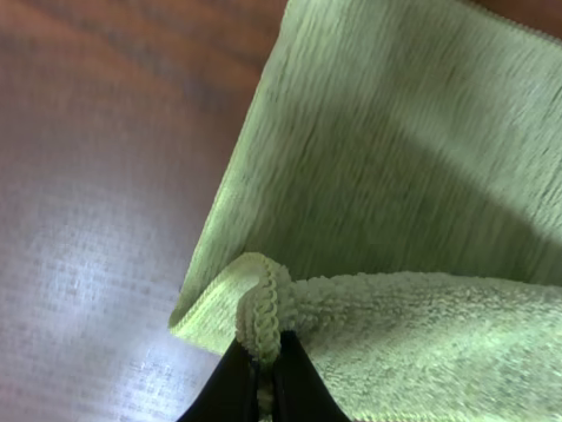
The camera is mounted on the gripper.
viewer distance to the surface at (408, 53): 5.2 in
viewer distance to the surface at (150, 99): 5.7 in
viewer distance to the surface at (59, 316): 6.1 in
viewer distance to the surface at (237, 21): 5.7 in
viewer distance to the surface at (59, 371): 6.3 in
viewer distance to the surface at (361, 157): 5.3 in
